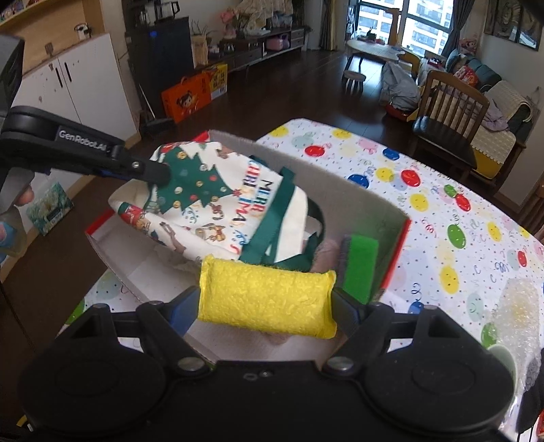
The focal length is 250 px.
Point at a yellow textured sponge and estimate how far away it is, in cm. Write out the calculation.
Pixel: (269, 299)
Edge pixels: (265, 332), (272, 268)
Apparent size = sqrt((272 - 265)**2 + (332 - 268)**2) = 64 px
Physical size ~ 3.6 cm
Distance from the camera = focal length * physical size / apparent size = 250 * 3.6 / 64 = 14.1 cm
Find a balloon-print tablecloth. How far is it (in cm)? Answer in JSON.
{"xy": [442, 211], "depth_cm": 37.2}
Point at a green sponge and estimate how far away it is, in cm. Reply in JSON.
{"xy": [360, 265], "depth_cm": 19.2}
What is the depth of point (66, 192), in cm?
135.6
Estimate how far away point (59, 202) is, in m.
1.26
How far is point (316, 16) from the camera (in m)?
3.02
